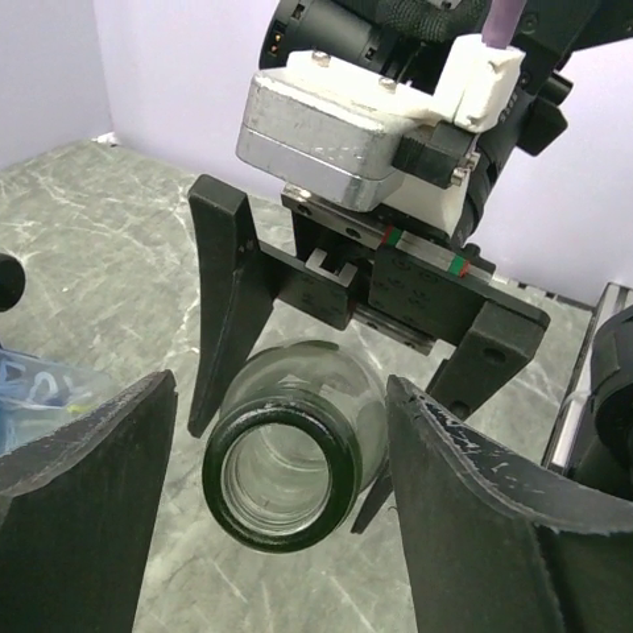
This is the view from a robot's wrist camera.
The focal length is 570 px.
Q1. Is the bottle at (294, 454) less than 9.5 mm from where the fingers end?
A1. No.

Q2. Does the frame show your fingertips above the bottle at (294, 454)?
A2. Yes.

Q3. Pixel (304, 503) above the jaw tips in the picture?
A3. No.

